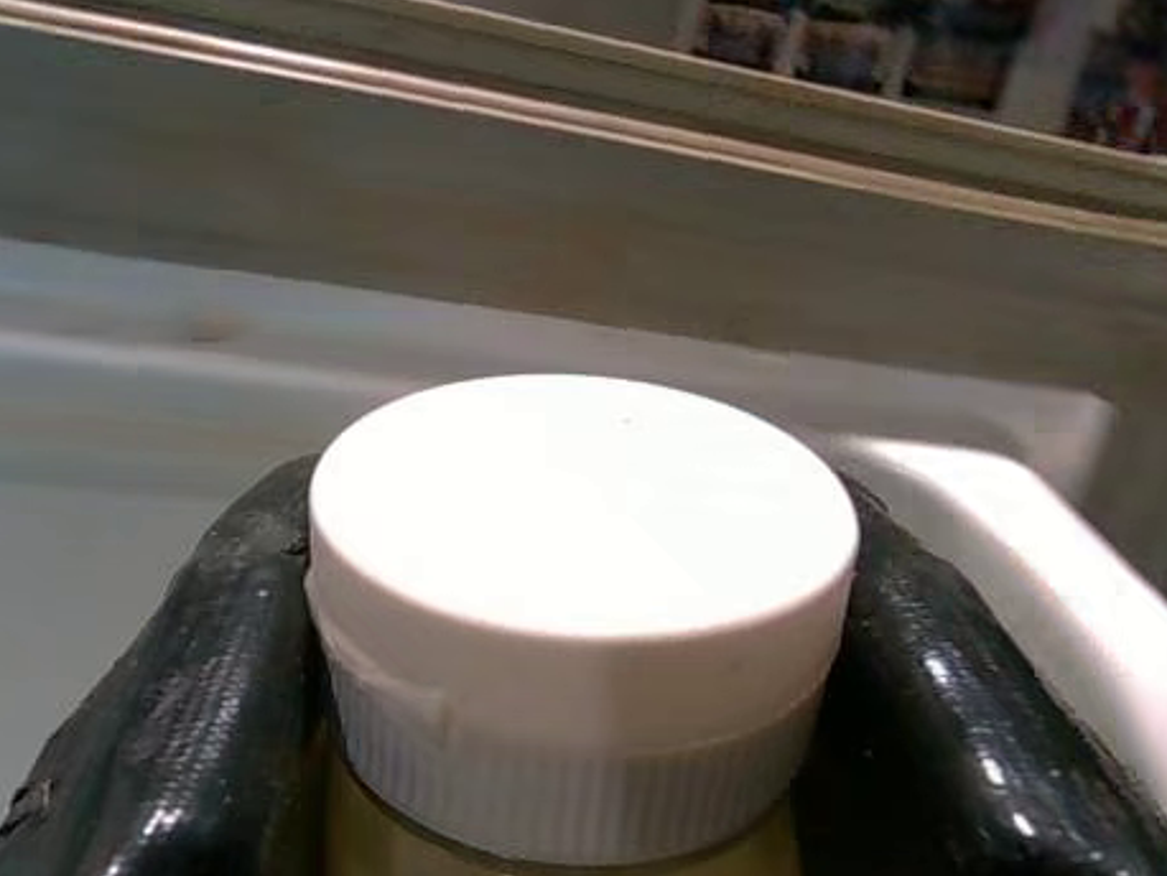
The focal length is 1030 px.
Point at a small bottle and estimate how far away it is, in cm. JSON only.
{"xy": [579, 576], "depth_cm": 6.3}
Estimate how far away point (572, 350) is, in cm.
14.6
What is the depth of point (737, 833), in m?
0.068
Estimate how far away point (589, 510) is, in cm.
6.8
